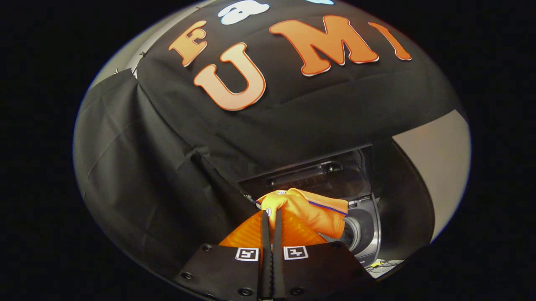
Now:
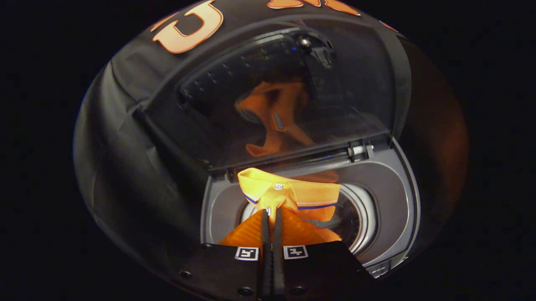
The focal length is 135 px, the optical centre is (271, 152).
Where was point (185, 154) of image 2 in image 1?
[235, 193]
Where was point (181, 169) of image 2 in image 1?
[232, 204]
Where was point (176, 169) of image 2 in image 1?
[228, 204]
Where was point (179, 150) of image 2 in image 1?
[230, 190]
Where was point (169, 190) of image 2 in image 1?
[222, 220]
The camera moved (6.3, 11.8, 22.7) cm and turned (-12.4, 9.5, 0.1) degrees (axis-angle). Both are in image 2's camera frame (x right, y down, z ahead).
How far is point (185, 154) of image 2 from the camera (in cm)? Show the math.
Match in image 1: (235, 193)
Lens distortion: too large to triangulate
Depth by eye ≈ 56.6 cm
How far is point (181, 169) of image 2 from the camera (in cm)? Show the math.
Match in image 1: (232, 204)
Lens distortion: too large to triangulate
Depth by eye ≈ 54.0 cm
